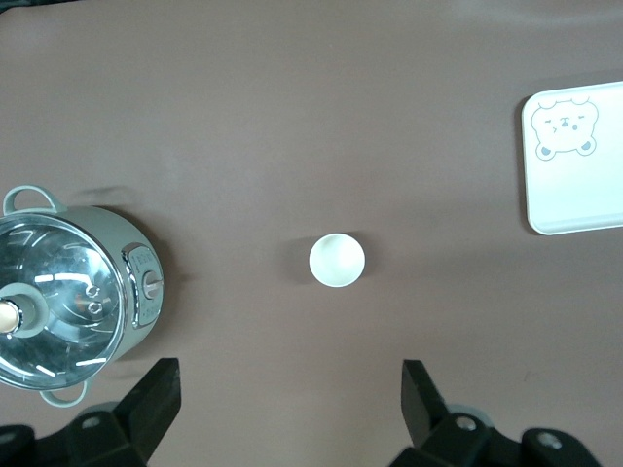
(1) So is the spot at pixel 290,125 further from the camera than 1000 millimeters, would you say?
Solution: no
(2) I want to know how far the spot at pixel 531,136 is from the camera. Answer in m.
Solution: Maybe 0.584 meters.
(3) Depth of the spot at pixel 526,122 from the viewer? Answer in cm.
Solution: It's about 58.1 centimeters away.
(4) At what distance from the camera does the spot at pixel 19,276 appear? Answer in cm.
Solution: The spot at pixel 19,276 sits about 52.4 centimeters away.
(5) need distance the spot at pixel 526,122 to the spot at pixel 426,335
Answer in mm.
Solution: Straight line: 373 millimeters.
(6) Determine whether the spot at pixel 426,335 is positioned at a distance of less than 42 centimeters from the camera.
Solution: no
